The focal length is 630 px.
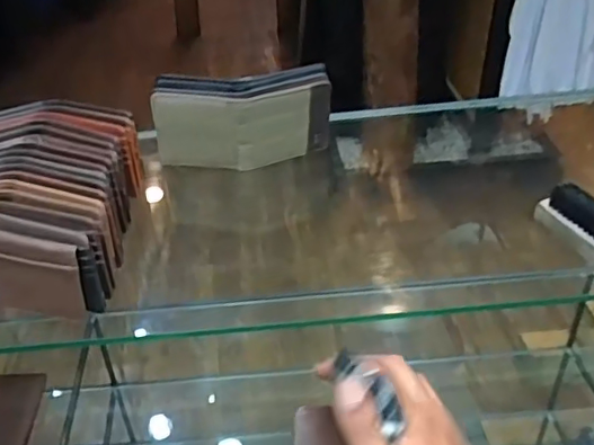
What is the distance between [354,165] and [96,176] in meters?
2.37

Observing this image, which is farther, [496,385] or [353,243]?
[353,243]

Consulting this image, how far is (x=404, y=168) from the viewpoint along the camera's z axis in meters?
2.92

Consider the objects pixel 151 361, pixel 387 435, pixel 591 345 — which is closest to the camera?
pixel 387 435

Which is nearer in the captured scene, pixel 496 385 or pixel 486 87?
pixel 496 385

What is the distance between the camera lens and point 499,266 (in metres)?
2.24

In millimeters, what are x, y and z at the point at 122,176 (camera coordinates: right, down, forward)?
(-185, -49, 655)

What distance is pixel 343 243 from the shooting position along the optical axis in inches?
96.56

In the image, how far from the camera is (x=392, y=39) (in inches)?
98.98

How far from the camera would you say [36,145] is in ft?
2.11

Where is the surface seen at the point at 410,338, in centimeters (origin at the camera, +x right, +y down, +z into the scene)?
(37.0, 38.2, 209.5)

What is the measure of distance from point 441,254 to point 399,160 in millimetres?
689

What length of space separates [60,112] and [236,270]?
1710 millimetres

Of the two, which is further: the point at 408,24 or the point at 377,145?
the point at 377,145

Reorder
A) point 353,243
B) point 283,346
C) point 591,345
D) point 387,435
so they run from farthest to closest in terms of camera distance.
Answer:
1. point 353,243
2. point 283,346
3. point 591,345
4. point 387,435

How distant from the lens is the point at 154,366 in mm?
1916

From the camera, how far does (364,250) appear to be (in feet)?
8.00

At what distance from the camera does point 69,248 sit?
1.681 feet

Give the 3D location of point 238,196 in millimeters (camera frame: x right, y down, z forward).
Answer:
(-236, -103, 2499)

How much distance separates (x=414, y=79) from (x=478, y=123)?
40.9 centimetres

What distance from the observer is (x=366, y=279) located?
237.6 cm

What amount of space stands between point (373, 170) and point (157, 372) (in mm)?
1451

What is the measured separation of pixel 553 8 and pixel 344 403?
243.8 centimetres
